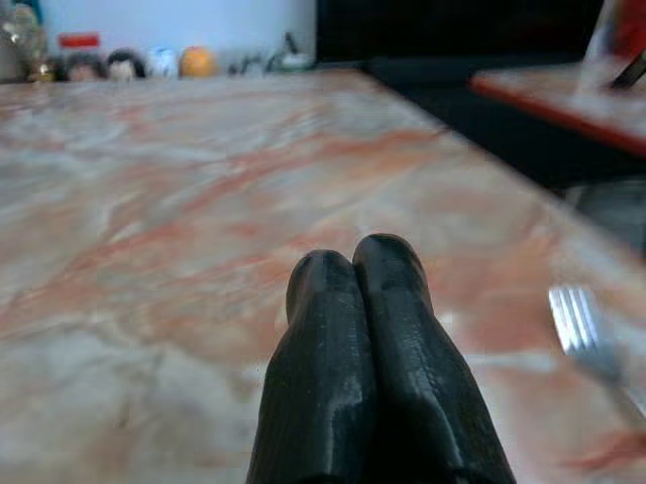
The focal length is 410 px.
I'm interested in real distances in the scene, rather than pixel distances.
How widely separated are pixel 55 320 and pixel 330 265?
20.7cm

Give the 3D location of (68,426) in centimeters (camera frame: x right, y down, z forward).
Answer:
(-10.9, 7.8, 17.2)

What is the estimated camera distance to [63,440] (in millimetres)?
167

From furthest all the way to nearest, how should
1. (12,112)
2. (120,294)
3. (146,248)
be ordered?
(12,112)
(146,248)
(120,294)

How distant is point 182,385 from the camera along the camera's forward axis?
0.189 m

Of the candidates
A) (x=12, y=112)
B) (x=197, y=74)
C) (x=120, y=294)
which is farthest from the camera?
(x=197, y=74)

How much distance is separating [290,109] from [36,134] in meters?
0.305

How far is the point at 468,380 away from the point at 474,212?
29.2 centimetres

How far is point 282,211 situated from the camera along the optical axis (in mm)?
326

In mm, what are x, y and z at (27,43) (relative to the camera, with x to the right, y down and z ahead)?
(-785, -525, 1070)

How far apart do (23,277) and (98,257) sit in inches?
1.68

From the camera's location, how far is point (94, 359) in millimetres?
201

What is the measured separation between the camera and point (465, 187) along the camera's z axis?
370 mm

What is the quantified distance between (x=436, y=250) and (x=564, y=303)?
8.4 cm

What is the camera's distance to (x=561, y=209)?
0.338 m

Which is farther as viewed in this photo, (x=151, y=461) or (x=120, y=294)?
(x=120, y=294)

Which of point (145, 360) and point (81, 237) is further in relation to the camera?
point (81, 237)

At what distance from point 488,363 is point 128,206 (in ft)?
0.944

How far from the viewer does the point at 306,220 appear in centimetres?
31.5

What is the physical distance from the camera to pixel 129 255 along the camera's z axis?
274 millimetres

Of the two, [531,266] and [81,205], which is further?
[81,205]

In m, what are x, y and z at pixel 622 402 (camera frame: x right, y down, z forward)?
(0.136, 0.074, 0.185)

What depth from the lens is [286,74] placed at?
791 mm
